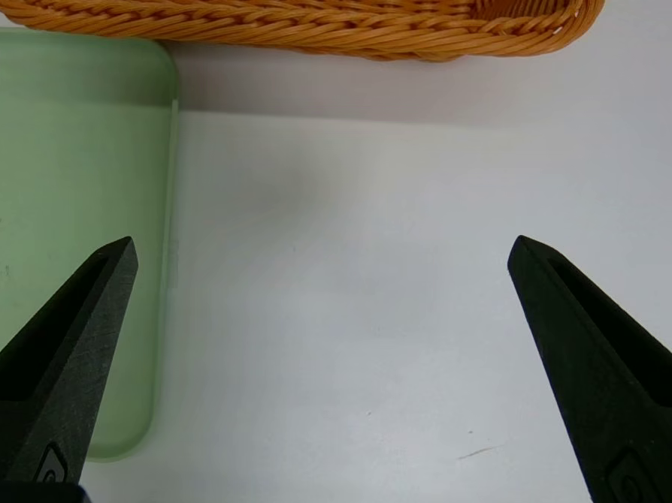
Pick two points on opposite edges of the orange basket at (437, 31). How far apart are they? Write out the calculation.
True size: about 25.1 cm
Edge pixels: (49, 30), (585, 30)
Size in pixels = 585 - 49 = 536 px
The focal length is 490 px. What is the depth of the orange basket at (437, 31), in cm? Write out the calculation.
Distance = focal length * true size / size in pixels = 490 * 25.1 / 536 = 22.9 cm
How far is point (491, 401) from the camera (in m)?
0.30
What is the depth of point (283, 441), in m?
0.31
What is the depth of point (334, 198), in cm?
30.9
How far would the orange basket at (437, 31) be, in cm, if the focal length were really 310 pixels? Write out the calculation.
Distance = focal length * true size / size in pixels = 310 * 25.1 / 536 = 14.5 cm
